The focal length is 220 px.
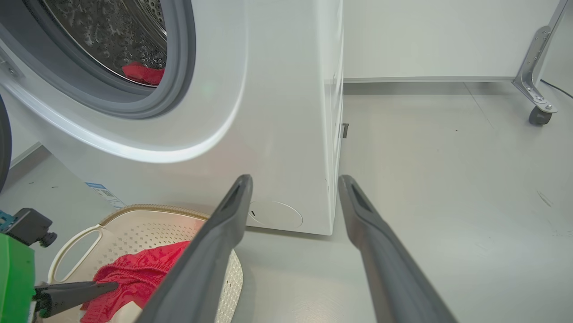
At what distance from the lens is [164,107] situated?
294 millimetres

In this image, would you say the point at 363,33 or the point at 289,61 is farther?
the point at 363,33

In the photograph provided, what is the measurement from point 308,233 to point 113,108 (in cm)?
40.2

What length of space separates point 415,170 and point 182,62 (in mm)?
549

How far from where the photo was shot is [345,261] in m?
0.407

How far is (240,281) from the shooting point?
0.380 meters

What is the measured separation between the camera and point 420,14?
1.996 feet

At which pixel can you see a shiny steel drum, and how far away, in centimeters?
(111,31), 47.6 centimeters

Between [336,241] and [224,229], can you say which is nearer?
[224,229]

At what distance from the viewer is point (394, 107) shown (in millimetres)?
748

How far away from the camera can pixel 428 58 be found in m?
0.689

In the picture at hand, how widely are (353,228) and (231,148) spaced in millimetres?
244

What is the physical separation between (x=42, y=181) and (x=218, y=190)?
869 millimetres

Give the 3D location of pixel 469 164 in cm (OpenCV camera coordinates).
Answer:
(45.6, 1.3, 53.5)

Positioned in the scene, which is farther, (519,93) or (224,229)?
(519,93)

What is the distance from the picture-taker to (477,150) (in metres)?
0.565

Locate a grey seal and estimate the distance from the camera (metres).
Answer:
[179, 58], 0.239 metres

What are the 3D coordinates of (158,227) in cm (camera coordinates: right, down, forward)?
(-25.1, 13.4, 43.0)

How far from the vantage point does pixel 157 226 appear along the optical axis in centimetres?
42.8
